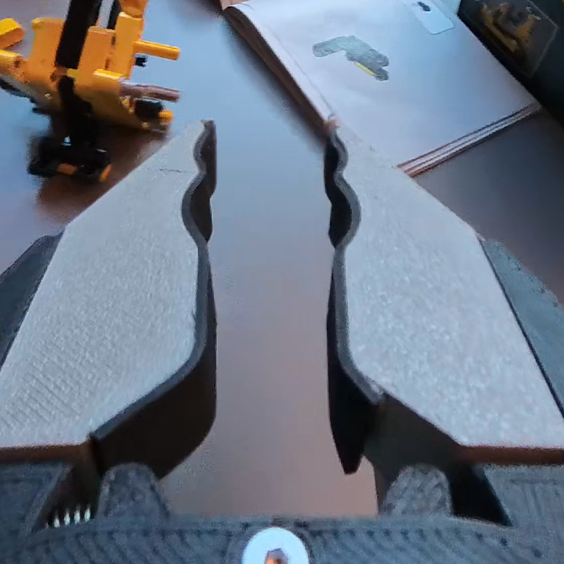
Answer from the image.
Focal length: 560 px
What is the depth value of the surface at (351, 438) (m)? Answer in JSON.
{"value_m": 0.084}
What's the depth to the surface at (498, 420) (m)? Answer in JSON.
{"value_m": 0.071}
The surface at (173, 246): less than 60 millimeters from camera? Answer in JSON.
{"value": false}
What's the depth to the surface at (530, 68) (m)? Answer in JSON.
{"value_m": 0.246}
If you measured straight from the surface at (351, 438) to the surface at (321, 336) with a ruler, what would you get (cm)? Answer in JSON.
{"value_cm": 10.6}
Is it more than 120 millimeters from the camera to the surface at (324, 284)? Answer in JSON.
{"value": true}
